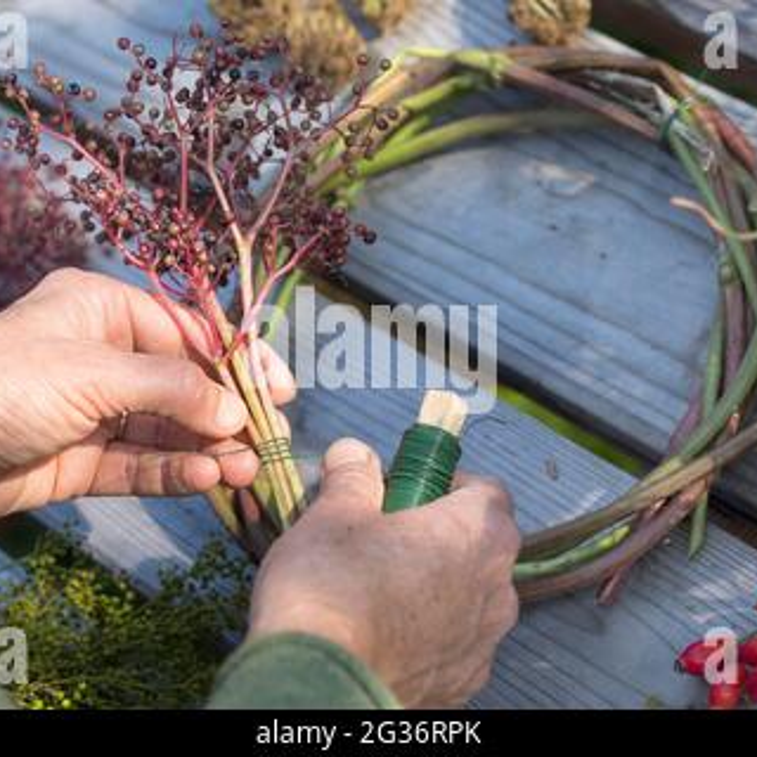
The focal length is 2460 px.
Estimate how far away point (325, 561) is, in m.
0.91
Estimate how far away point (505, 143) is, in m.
1.13
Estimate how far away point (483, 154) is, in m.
1.13
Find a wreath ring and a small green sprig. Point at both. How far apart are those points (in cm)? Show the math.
Wreath ring: at (720, 206), depth ≈ 104.6 cm
Small green sprig: at (110, 628), depth ≈ 103.0 cm
Offset across the image ≈ 31.3 cm
Depth offset = 104.6 - 103.0 = 1.6 cm
Total distance = sqrt(offset across the image^2 + depth offset^2) = sqrt(31.3^2 + 1.6^2) = 31.3 cm
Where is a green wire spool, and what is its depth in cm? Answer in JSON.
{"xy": [426, 453], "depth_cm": 98.3}
